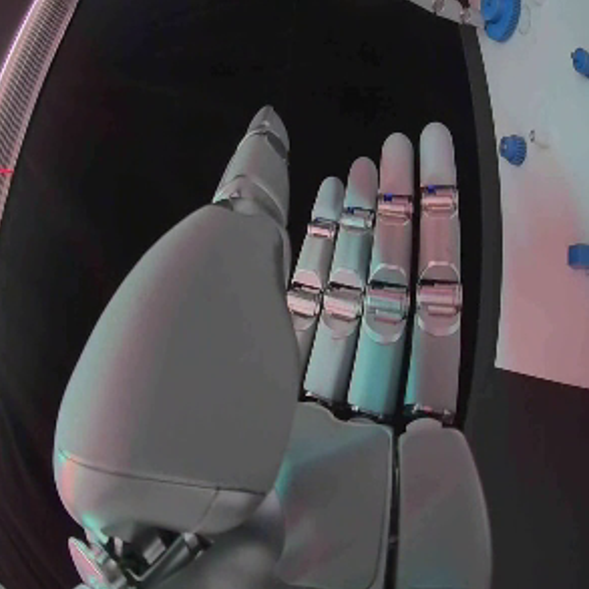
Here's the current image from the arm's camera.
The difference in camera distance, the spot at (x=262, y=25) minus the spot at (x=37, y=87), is -12.1 cm.
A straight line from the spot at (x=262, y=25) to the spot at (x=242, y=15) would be 8.7 cm long.
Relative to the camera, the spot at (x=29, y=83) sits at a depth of 70.6 cm.
